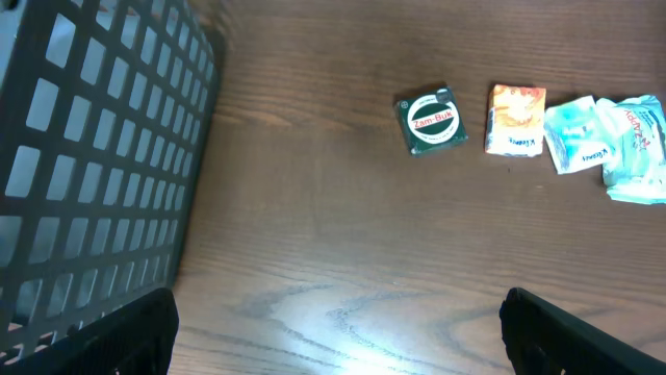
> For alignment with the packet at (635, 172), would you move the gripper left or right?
right
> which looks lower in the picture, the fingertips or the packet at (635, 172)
the fingertips
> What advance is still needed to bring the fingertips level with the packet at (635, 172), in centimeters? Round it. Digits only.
24
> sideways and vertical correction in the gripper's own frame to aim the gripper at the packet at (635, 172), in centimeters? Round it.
right by 31, down by 6
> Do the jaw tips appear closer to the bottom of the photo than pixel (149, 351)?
no
